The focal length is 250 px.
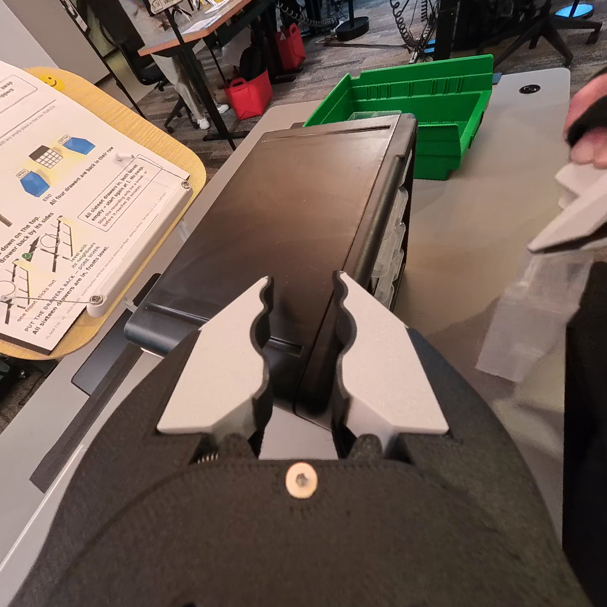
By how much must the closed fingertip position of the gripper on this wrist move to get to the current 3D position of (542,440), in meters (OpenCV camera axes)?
(0.236, 0.151, 0.101)

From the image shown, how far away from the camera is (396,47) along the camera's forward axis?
245.4cm

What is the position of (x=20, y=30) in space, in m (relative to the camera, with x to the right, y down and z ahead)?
(-3.195, -3.074, 2.871)

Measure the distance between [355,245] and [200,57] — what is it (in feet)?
18.89

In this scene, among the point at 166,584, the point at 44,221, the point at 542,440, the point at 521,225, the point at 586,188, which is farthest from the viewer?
the point at 521,225

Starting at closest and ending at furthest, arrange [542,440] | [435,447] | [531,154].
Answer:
[435,447], [542,440], [531,154]

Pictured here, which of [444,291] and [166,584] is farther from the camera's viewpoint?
[444,291]

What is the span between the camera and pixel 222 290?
175mm

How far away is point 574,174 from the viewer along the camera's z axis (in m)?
0.18

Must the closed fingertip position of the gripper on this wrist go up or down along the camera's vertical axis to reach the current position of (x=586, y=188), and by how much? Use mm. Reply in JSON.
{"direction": "up", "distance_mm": 61}

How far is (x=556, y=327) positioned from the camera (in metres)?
0.18

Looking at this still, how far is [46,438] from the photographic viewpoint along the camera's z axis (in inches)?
16.49

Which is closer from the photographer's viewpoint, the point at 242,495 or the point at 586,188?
the point at 242,495

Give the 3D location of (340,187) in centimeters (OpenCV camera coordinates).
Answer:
(2.9, -9.0, 19.7)

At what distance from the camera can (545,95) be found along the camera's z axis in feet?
1.66

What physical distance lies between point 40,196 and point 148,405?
0.37m

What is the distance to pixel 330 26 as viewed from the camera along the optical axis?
318.9 cm

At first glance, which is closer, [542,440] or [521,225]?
[542,440]

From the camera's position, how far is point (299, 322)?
146 millimetres

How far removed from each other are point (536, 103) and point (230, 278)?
0.71 meters

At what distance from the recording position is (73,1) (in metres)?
2.66

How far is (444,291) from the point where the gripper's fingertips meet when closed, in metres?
0.29

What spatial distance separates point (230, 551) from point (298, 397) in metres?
0.09

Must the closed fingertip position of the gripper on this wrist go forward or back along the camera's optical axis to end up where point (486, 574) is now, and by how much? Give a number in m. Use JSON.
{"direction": "back", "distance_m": 0.113}

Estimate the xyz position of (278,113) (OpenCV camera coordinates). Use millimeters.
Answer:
(-81, -605, 809)

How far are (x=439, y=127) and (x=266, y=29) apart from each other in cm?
344.5

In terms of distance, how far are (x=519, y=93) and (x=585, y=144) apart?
548mm
